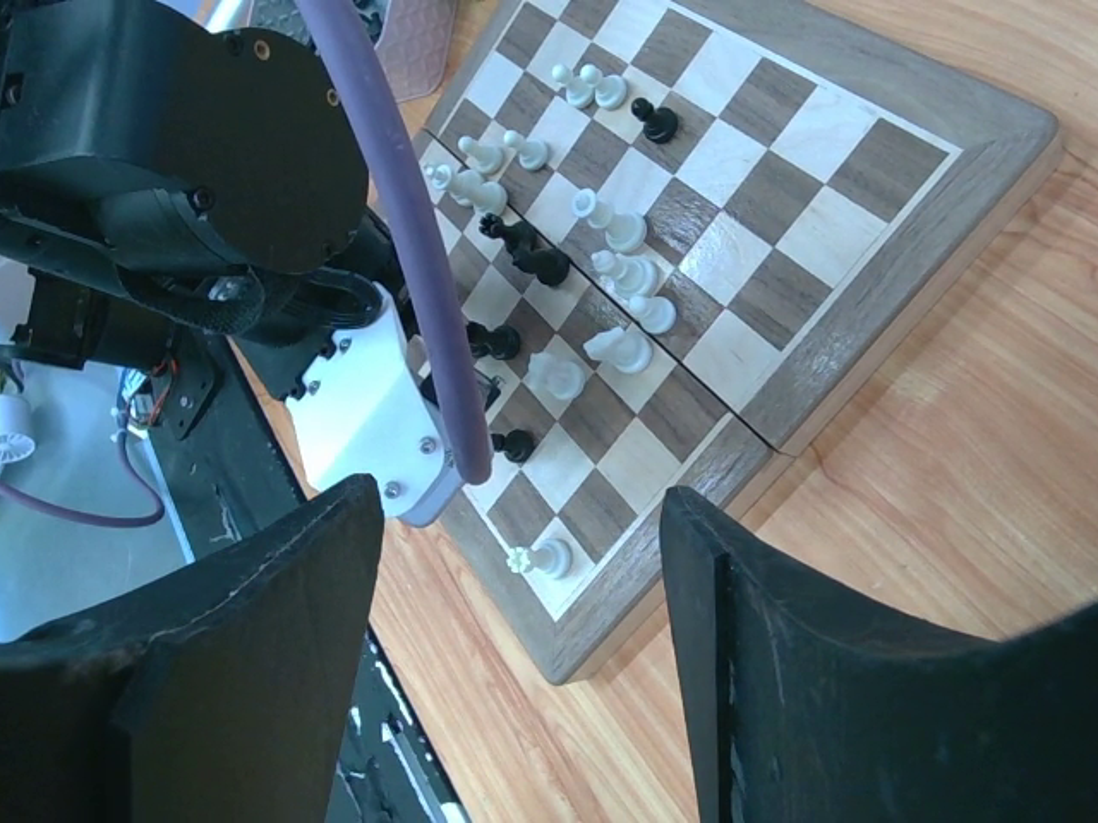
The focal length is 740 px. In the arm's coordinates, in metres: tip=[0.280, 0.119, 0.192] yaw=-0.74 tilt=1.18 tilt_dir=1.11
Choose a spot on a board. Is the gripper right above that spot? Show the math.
Board: pixel (850, 163)
Where the gripper would land: (793, 532)
Offset right in the picture ≈ 0.042 m
Offset up in the picture ≈ 0.135 m
Picture right, in the arm's axes = (cos(yaw), sin(yaw)) = (cos(-0.74), sin(-0.74)) = (0.738, -0.674)
Picture up, in the arm's axes = (-sin(yaw), cos(yaw)) = (0.674, 0.738)
Move = offset right · picture right + offset up · picture up = 0.042 · (0.738, -0.674) + 0.135 · (0.674, 0.738) = (0.122, 0.071) m
New position = tip + move = (0.280, 0.119) + (0.122, 0.071) = (0.402, 0.190) m
Length of the move = √(0.122² + 0.071²) = 0.141 m
Lined up (within 0.02 m)? 0.141 ≥ 0.02, so no
